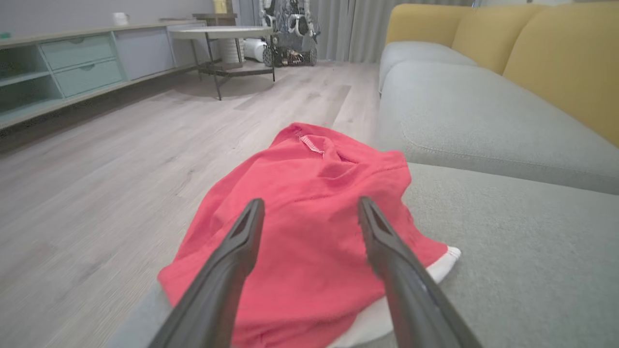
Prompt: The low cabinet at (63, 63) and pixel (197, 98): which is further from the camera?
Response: Pixel (197, 98) is farther.

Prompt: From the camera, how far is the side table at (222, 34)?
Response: Somewhere near 1623 millimetres.

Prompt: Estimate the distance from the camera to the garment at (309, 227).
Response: The camera is 169 millimetres from the garment at (309, 227).

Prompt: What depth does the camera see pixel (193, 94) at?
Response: Roughly 1929 millimetres.

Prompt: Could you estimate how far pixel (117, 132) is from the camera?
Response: I'd estimate 1353 millimetres.

